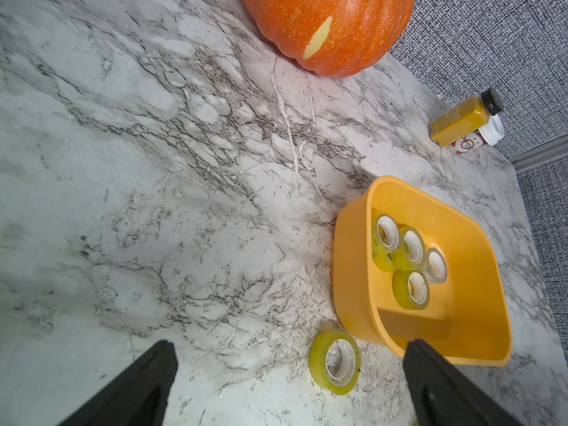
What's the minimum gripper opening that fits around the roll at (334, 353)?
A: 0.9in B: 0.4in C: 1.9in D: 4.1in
C: 1.9in
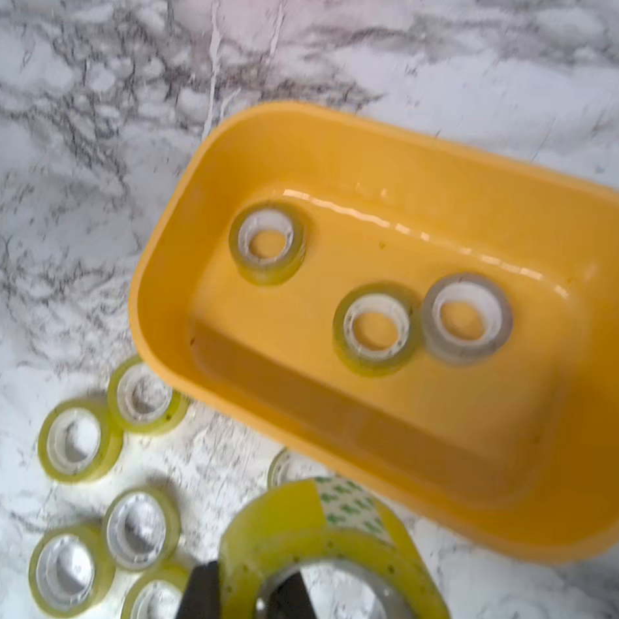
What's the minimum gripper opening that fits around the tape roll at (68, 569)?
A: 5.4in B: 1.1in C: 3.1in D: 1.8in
D: 1.8in
